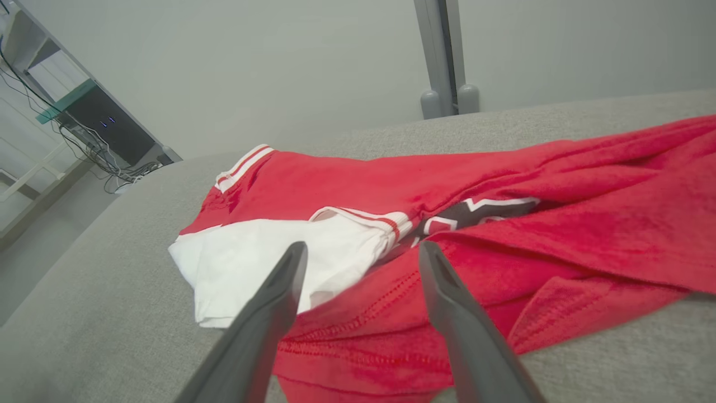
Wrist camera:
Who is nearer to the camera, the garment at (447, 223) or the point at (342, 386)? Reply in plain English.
The point at (342, 386) is nearer the lens.
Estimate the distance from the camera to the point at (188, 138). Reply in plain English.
That's 903 mm.
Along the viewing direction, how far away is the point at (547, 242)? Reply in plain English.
It's roughly 114 mm from the lens.
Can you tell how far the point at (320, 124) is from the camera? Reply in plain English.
I'd say 700 mm.
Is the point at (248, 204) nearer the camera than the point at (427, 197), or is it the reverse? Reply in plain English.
The point at (427, 197) is closer.
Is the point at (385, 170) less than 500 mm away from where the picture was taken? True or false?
True
